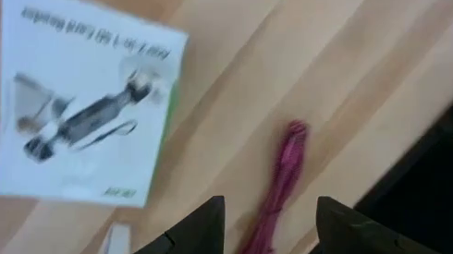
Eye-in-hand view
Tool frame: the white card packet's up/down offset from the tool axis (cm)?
up by 2.6
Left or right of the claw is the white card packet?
left
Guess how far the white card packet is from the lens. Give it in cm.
16.1
